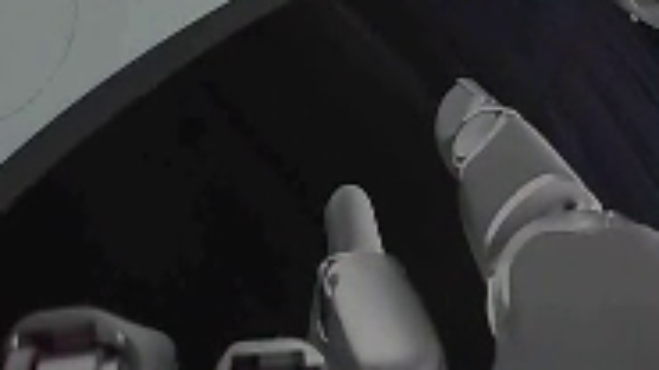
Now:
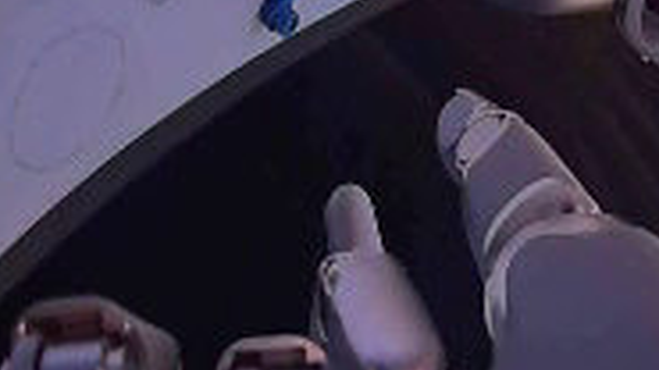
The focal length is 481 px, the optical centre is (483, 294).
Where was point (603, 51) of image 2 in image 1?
[580, 22]
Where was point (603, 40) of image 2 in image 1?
[580, 12]
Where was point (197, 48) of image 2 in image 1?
out of view
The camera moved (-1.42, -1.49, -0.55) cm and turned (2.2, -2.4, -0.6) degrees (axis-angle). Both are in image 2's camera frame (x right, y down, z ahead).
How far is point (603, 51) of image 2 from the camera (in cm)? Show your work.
In image 1: (580, 22)
Lens distortion: too large to triangulate
Depth: about 177.3 cm
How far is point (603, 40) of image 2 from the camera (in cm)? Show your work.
In image 1: (580, 12)
Lens distortion: too large to triangulate
Depth: about 183.1 cm
